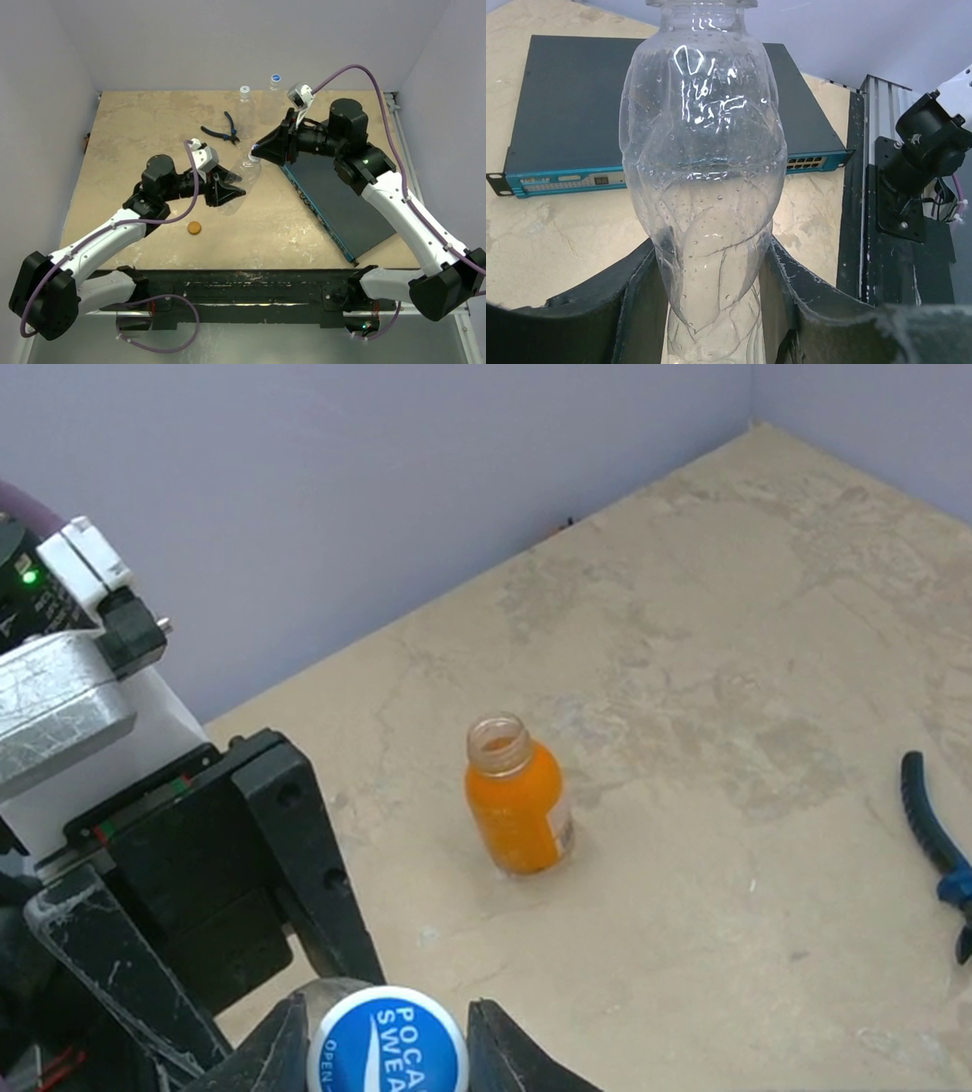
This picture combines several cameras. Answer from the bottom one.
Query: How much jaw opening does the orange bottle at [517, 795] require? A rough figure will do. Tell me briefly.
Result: Just about 62 mm.
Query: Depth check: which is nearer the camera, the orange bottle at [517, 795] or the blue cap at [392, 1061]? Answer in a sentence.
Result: The blue cap is the nearer one.
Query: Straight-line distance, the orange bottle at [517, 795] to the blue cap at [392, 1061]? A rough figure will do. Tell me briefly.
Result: Somewhere around 386 mm.
